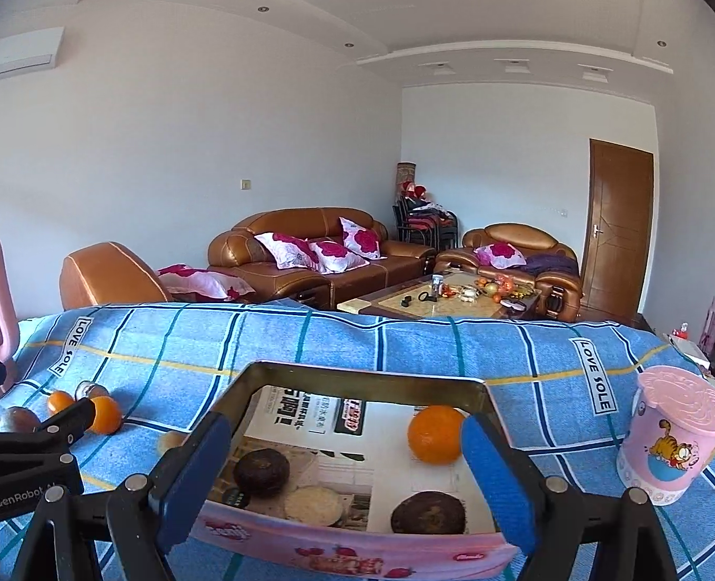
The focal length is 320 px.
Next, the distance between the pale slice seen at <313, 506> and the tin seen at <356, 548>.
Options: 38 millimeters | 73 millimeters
38 millimeters
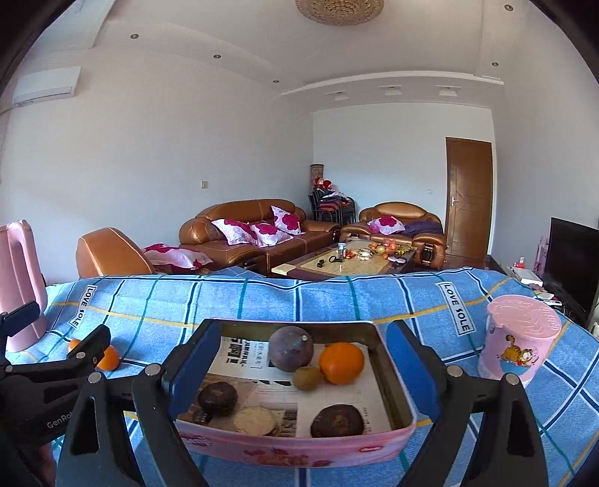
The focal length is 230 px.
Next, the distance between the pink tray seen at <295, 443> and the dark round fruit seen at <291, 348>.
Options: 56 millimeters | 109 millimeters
109 millimeters
